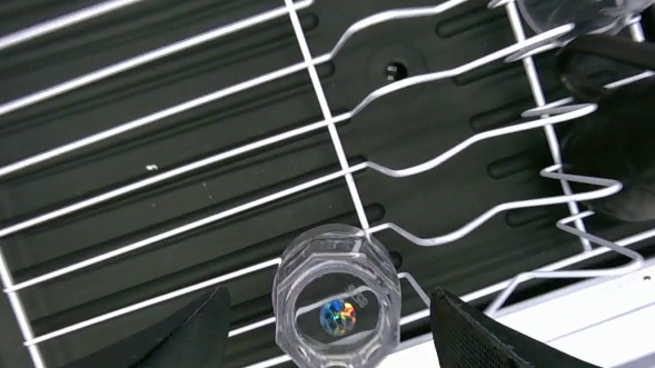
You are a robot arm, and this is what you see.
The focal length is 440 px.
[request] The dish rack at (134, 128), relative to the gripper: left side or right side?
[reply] left
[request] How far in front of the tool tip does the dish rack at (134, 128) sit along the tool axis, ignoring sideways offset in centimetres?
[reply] 11.1 cm
